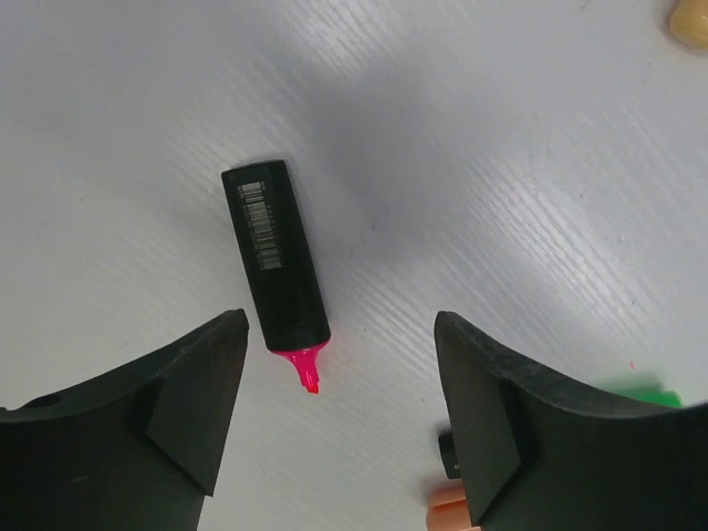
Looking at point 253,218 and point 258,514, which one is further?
point 258,514

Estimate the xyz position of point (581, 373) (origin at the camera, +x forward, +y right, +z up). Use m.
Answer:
(0.188, 0.098, -0.045)

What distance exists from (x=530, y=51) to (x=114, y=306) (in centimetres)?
19.1

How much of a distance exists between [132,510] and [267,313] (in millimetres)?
94

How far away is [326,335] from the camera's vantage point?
0.18 m

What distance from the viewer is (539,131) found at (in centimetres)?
15.2

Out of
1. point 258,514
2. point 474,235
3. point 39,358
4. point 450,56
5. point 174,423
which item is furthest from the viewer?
point 258,514

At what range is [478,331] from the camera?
0.12 meters

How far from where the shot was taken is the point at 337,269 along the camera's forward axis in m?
0.17

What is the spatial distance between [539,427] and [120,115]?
6.54 inches

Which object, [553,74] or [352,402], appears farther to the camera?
[352,402]

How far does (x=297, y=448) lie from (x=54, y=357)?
0.397ft

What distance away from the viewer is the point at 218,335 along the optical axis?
4.89 inches

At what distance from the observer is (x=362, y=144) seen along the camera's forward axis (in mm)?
156

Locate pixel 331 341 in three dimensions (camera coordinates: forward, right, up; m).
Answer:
(0.188, -0.011, -0.030)

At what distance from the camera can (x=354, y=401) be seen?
0.20 m

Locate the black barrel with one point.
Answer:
[276, 259]

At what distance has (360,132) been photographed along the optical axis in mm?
155
